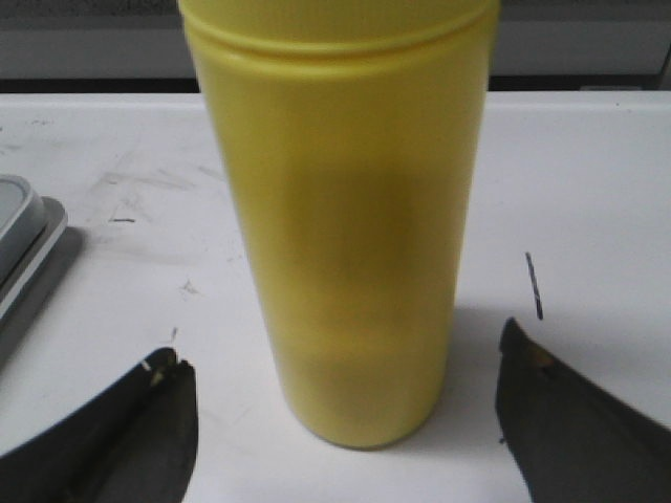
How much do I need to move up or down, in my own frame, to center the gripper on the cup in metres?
0.062 m up

